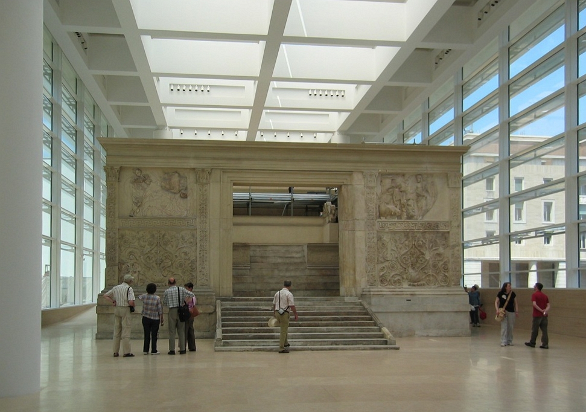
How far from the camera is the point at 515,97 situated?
75.2ft

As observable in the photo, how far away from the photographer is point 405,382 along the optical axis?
9.94m

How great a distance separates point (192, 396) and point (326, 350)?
20.3ft

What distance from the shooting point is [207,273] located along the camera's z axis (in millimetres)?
18031

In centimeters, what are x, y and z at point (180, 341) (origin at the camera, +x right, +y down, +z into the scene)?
(-249, 300, 1403)

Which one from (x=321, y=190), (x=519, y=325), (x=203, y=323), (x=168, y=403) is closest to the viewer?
(x=168, y=403)

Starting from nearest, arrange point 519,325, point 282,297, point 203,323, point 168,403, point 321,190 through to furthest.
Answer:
point 168,403, point 282,297, point 203,323, point 519,325, point 321,190

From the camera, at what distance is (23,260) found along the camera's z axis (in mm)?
8820

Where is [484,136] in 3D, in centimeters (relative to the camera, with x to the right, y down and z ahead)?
(760, -274, 2500)

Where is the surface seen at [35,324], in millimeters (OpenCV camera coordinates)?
(-3656, 1674, 8961)

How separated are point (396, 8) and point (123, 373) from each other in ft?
43.9

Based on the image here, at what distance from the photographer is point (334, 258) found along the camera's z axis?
23.4m

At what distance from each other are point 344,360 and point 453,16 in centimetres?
1282

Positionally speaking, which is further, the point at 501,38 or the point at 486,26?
the point at 501,38

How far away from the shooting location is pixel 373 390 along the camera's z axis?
30.3 ft

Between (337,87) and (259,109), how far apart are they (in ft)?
10.5

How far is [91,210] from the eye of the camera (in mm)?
31328

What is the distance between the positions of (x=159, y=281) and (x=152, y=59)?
7.67 metres

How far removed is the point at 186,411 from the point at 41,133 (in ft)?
15.3

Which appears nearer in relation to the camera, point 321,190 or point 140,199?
point 140,199

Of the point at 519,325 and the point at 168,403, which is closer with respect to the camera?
the point at 168,403

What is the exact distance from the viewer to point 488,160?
25016 mm

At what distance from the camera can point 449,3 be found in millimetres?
16328
